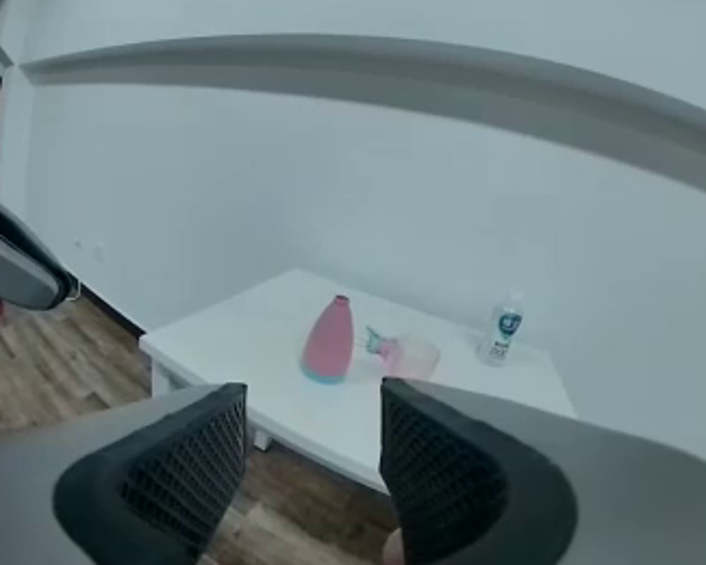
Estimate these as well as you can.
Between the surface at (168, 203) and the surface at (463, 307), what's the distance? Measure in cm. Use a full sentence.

The straight-line distance between the surface at (168, 203) and the surface at (463, 307) is 128 cm.

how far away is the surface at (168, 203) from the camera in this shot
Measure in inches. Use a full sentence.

The camera is separated from the surface at (168, 203) by 52 in.

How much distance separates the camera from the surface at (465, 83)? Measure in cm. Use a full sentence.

Relative to the camera, the surface at (465, 83) sits at a depth of 82 cm.

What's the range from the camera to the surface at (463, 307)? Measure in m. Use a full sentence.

The surface at (463, 307) appears at a camera distance of 0.98 m.

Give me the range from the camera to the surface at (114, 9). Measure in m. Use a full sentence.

The surface at (114, 9) is at a depth of 1.03 m.

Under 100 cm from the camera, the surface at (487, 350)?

yes

